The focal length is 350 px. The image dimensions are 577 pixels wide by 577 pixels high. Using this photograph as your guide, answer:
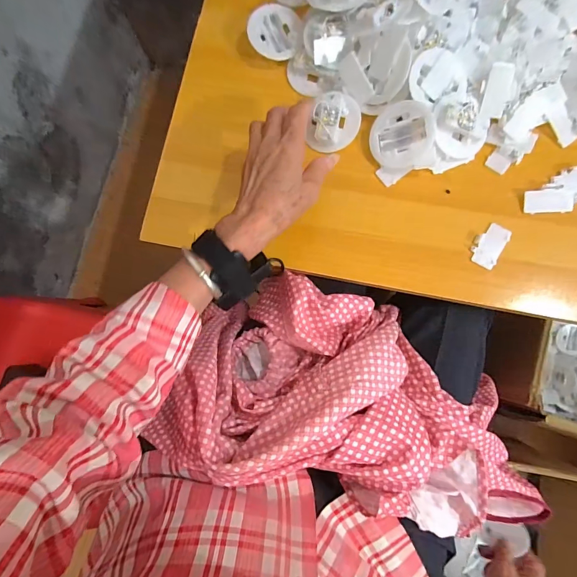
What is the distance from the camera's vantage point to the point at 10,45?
26.22 inches

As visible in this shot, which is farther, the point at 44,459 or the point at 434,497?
the point at 434,497

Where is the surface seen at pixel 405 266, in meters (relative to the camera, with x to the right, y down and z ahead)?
(0.135, -0.025, 0.402)

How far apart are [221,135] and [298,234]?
16.5cm

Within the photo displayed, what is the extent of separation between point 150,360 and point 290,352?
15.3 cm

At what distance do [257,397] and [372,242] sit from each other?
0.22m

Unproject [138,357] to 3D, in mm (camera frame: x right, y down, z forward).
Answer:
(-117, 54, 270)

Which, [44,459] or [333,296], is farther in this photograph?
[333,296]

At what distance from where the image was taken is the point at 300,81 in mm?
421

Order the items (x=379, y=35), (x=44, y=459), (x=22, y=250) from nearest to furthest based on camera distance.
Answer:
(x=44, y=459) → (x=379, y=35) → (x=22, y=250)

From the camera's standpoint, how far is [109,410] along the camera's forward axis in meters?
0.25

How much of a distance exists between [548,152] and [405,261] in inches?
7.39

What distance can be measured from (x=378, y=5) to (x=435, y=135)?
14.3 cm

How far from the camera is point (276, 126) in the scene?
338 mm

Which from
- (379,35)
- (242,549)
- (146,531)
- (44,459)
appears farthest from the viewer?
(379,35)

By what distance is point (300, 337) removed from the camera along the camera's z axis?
1.179 feet

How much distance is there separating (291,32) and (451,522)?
1.857 ft

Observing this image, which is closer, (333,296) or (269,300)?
(333,296)

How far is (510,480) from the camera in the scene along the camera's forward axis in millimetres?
377

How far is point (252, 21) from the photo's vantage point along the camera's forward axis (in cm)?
42.2

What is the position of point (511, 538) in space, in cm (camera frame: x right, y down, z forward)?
(31.7, 35.7, 48.3)

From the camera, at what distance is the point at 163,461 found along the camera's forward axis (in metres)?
0.36

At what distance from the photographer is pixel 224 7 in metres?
0.45
